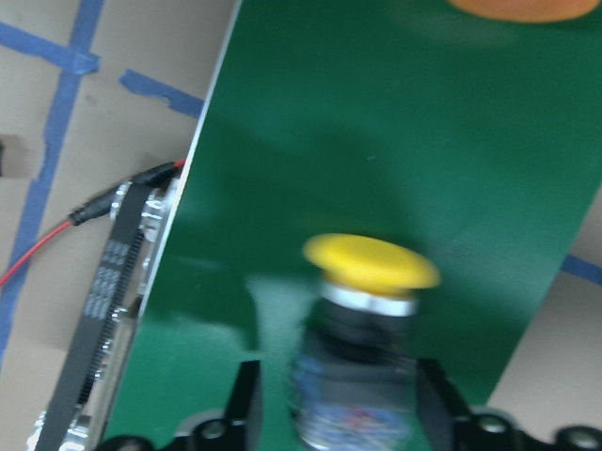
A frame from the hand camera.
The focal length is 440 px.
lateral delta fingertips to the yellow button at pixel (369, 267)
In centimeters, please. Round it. 1 centimeter to the right
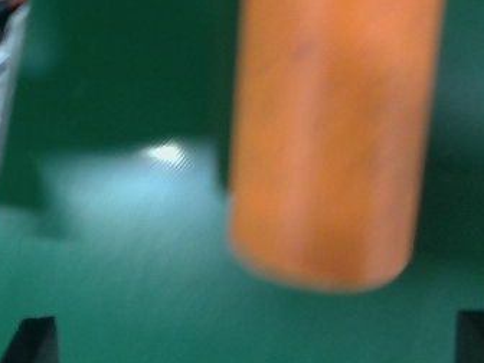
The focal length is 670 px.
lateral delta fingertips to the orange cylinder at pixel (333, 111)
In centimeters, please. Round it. 2 centimeters to the right
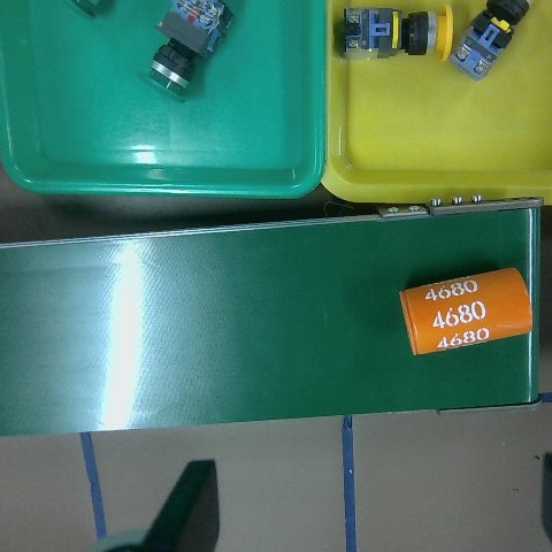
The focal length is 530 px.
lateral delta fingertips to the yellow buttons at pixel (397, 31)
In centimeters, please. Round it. 3 centimeters to the right
